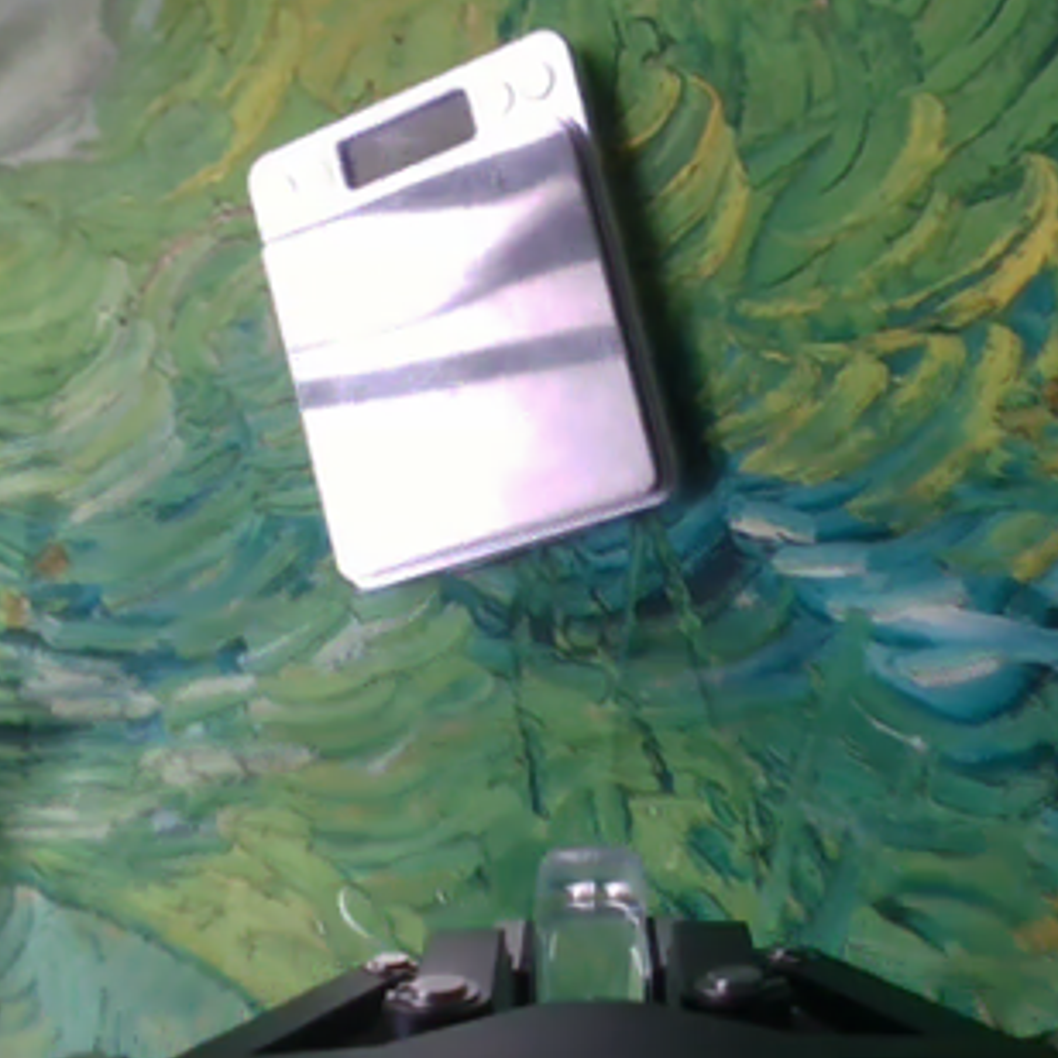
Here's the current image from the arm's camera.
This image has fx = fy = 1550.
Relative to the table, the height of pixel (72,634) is 0.0 inches.
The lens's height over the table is 14.5 inches.
